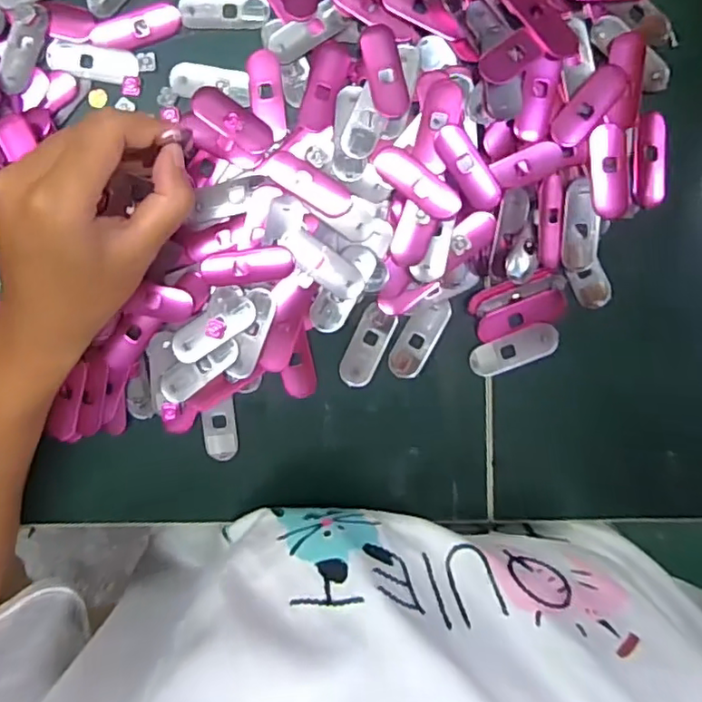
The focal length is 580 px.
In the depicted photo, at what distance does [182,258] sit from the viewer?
314 mm

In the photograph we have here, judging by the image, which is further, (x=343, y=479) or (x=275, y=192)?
(x=343, y=479)

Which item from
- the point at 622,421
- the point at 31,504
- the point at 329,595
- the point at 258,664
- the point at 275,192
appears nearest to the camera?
the point at 258,664

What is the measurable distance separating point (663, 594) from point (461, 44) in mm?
277

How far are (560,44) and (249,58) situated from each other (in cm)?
16.4

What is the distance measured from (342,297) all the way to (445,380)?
0.255 ft

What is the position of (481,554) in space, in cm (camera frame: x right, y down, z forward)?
(5.8, 9.1, 30.0)

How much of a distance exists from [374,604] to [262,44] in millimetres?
275

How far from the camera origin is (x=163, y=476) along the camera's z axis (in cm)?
34.4

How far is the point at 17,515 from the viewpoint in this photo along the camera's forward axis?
326 mm

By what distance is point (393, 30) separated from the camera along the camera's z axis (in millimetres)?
287

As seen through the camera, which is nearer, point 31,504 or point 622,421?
point 31,504

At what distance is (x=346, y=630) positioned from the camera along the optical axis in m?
0.258

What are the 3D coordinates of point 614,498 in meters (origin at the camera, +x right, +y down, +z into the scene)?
(0.150, 0.080, 0.376)

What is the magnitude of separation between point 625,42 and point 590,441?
0.230 meters

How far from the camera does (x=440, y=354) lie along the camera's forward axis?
0.337 metres

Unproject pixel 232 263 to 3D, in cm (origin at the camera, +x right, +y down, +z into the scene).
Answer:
(-6.5, -4.8, 30.7)

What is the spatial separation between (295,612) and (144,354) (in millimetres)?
149

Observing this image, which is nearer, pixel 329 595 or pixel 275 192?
pixel 329 595

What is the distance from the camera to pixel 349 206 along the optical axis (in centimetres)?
30.6

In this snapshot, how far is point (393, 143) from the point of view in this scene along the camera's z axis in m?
0.296

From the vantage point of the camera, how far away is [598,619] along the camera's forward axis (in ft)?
0.916

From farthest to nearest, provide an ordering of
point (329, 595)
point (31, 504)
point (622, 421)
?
point (622, 421) → point (31, 504) → point (329, 595)
